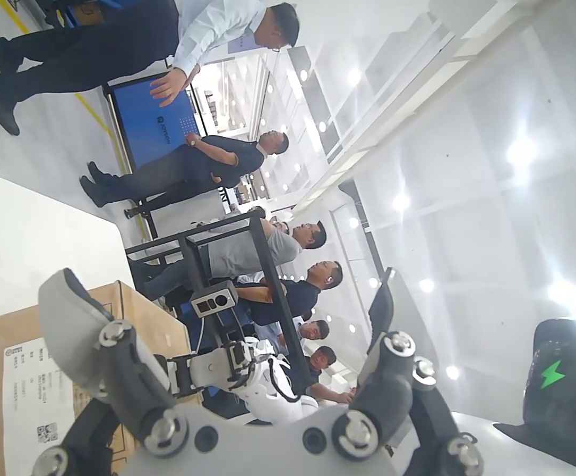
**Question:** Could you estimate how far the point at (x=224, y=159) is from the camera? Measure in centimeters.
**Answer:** 198.6 centimeters

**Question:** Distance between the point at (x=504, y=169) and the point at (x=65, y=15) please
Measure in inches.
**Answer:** 219.5 inches

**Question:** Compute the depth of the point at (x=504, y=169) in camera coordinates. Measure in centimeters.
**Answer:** 399.3 centimeters

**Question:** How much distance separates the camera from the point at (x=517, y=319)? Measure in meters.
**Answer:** 3.989 meters

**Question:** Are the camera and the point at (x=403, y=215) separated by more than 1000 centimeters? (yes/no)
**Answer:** No

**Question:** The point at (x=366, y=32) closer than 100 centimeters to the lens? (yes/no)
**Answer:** No

